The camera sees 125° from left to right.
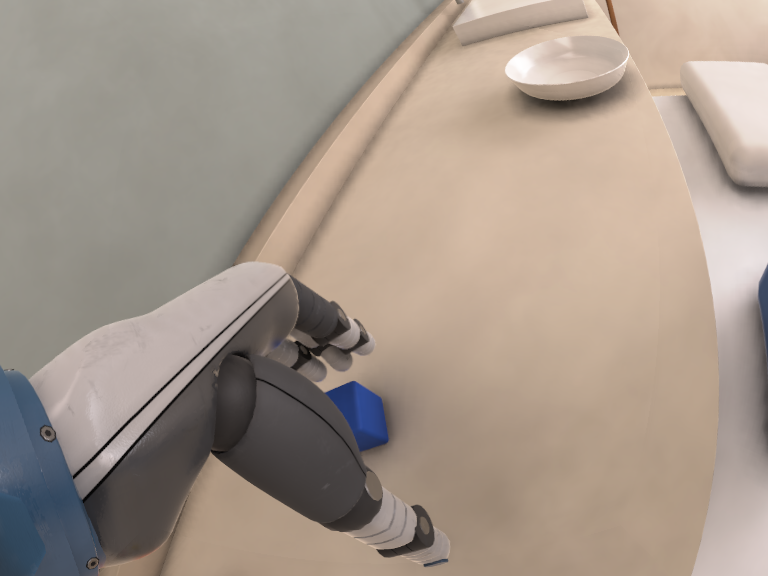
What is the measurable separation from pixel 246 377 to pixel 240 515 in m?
0.357

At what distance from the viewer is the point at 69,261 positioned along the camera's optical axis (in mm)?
323

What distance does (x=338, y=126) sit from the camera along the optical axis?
66.4cm

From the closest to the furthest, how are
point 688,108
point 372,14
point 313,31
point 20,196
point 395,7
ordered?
1. point 20,196
2. point 688,108
3. point 313,31
4. point 372,14
5. point 395,7

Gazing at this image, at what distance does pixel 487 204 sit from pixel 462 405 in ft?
0.814

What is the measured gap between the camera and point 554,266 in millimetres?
316

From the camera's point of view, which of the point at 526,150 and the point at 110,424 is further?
the point at 526,150

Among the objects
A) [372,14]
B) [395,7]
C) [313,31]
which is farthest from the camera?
[395,7]

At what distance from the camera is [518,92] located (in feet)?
1.757

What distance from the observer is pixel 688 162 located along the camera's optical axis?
0.409 meters

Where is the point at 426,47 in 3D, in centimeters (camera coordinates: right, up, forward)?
(13.2, 74.8, 90.9)

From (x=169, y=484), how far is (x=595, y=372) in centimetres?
28.3

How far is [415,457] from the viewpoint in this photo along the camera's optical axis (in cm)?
28.0

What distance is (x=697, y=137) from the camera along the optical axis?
41.8cm

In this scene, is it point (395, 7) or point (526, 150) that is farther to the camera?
point (395, 7)

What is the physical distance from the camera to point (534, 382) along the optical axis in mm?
265

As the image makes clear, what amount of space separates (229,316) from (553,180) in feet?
1.306

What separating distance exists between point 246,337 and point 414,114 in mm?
698

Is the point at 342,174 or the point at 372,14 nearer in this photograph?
the point at 342,174

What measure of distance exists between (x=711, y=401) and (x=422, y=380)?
257mm

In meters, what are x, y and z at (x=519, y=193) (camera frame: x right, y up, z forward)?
(0.165, 0.115, 0.395)

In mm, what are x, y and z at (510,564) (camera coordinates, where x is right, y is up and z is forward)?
(92, -200, 187)

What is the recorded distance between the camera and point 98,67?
313 mm
